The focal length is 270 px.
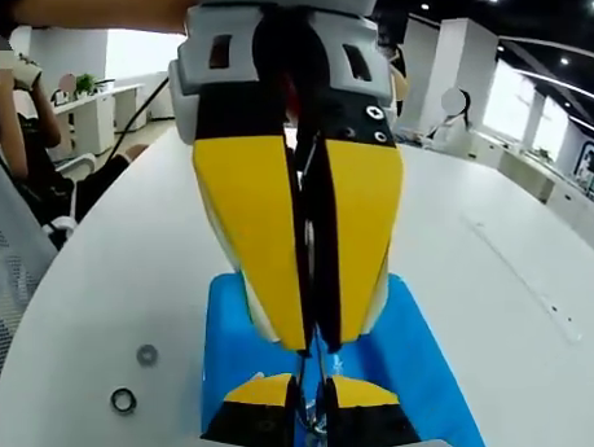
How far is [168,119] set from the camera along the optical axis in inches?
165.26

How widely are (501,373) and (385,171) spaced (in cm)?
21.8

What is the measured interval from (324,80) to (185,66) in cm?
4.5

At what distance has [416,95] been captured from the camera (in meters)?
3.98

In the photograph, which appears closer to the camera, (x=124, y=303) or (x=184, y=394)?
(x=184, y=394)

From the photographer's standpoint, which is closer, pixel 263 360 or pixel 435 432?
pixel 435 432

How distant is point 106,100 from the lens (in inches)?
101.51

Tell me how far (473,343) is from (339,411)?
0.616 ft

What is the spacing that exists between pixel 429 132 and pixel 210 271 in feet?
7.25

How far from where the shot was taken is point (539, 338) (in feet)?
0.61

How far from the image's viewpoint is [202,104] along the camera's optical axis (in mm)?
70

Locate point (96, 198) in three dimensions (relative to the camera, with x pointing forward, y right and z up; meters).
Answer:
(0.659, -0.600, 0.092)

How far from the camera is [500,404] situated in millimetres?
131

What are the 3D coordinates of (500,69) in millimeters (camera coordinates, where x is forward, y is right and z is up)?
(3336, 3538, 2947)

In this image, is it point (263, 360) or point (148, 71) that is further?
point (148, 71)

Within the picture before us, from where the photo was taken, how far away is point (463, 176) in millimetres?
650

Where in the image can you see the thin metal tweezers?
(312,404)

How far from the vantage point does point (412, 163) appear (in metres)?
0.64
